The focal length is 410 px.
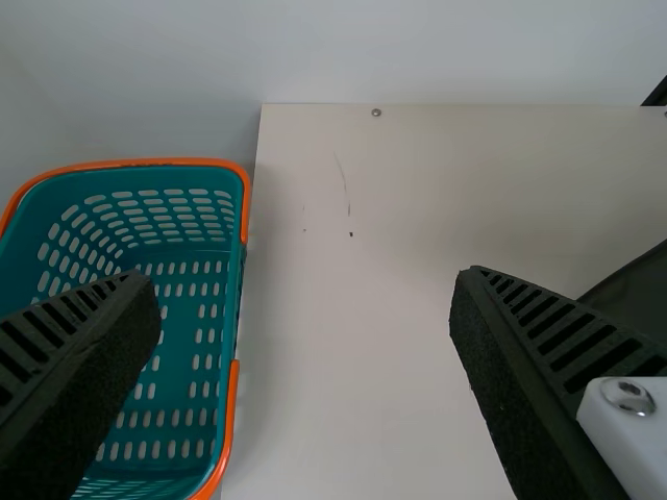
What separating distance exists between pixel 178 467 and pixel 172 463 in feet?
0.07

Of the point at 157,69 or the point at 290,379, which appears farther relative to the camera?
the point at 157,69

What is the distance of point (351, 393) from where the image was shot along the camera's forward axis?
436 mm

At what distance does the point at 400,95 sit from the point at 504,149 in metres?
0.17

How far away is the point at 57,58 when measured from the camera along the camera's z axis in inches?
22.01

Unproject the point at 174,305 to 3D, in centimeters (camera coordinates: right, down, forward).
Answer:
(-24.9, 9.7, 63.6)

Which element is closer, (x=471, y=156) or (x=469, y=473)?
(x=469, y=473)

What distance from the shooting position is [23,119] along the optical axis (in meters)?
0.58

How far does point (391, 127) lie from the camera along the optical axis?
1.982 feet

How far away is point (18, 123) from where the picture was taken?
57.1 centimetres

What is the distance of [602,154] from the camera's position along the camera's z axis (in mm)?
578

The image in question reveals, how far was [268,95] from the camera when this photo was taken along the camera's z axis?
2.017ft

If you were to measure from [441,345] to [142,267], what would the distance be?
0.49 meters

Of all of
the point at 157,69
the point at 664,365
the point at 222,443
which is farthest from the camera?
the point at 157,69

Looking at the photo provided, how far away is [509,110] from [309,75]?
12.16 inches

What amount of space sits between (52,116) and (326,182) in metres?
0.45

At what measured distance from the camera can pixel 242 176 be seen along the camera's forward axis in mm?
497

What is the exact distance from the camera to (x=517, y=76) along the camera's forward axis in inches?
22.82

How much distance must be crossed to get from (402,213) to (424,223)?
32mm

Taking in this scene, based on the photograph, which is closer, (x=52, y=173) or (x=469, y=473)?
(x=469, y=473)

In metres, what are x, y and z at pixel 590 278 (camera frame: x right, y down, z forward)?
(0.314, 0.043, 0.493)

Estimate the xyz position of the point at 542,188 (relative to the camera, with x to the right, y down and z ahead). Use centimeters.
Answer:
(28.6, -7.6, 55.4)

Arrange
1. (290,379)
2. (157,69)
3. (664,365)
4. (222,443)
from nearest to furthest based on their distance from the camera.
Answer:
(664,365) < (222,443) < (290,379) < (157,69)
